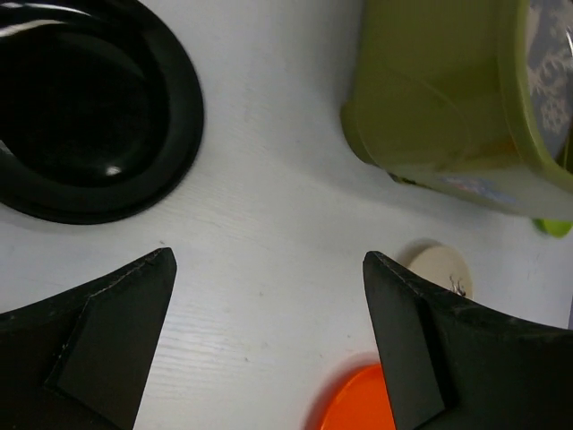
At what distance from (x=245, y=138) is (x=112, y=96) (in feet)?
0.337

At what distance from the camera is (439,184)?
0.343 meters

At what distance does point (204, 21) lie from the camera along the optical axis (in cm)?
26.9

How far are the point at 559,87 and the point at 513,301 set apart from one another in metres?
0.313

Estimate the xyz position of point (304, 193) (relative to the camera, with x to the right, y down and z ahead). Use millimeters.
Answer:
(23, -22, 322)

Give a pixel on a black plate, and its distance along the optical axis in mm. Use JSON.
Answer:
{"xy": [85, 108], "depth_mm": 222}

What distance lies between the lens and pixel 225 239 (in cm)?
28.2

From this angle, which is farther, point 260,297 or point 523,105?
point 260,297

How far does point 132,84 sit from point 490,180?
0.275m

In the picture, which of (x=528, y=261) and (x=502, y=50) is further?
(x=528, y=261)

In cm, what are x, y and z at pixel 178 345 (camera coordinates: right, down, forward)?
(-7.6, 9.6, 26.4)

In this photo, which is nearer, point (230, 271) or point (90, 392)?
point (90, 392)

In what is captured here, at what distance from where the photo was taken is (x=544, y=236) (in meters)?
0.584

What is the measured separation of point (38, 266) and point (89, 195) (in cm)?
5.5

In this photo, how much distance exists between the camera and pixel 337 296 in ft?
1.133

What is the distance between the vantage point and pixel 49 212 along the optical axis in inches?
8.13

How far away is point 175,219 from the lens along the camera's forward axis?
0.261 meters

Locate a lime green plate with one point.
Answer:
(555, 226)

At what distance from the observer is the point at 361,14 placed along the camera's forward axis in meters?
0.352
